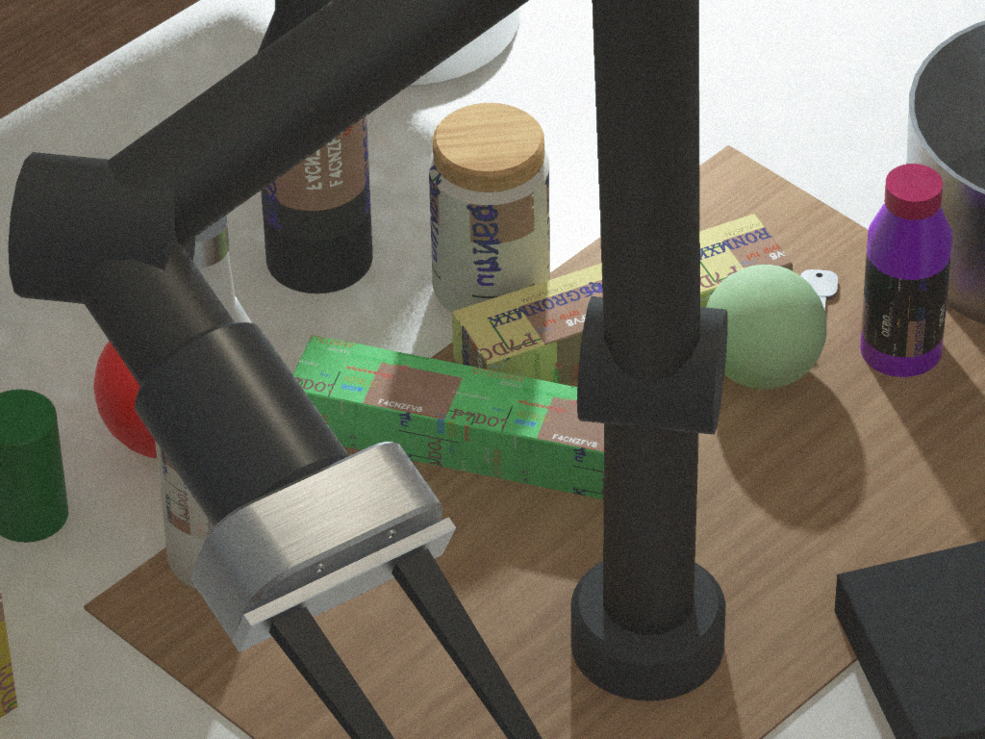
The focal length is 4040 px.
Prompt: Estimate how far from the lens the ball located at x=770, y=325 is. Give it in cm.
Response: about 213 cm

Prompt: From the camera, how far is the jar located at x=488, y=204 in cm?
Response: about 215 cm

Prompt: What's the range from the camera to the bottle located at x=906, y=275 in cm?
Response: about 213 cm

